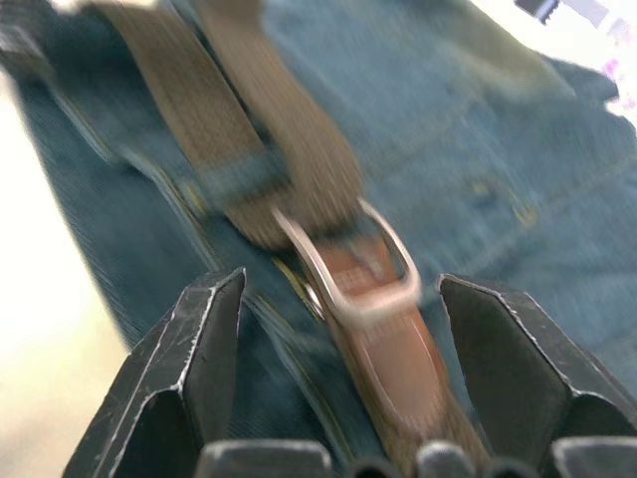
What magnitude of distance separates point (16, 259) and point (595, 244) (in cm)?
25.3

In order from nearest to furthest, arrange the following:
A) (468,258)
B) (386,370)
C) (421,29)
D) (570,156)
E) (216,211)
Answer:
(386,370) → (216,211) → (468,258) → (570,156) → (421,29)

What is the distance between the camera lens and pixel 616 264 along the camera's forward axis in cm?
19.8

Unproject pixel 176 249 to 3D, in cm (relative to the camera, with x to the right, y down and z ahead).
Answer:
(-4.8, 0.3, 12.9)

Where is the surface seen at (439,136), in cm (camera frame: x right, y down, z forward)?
(6.8, -5.9, 22.2)

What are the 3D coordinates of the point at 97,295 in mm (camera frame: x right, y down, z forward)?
(-68, 17, 118)

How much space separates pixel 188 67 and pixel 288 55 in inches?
3.35

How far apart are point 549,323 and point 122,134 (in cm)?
15.4

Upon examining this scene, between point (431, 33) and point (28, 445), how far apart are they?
33.9 cm

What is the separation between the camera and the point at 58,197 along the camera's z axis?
0.13m

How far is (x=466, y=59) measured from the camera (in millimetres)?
297

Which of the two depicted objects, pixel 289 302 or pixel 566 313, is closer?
pixel 289 302

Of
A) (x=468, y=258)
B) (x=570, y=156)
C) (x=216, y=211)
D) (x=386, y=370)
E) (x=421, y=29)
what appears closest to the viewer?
(x=386, y=370)

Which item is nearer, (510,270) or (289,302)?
(289,302)

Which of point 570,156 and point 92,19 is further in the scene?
point 570,156

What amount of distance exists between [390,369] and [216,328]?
5.9cm

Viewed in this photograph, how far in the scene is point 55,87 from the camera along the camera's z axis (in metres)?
0.15

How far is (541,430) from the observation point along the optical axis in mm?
64

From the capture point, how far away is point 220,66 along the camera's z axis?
16.2cm

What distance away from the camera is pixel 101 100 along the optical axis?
6.10 inches

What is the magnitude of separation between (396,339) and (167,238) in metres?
0.08

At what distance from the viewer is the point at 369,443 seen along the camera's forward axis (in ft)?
0.35

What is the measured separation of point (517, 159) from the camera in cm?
22.5
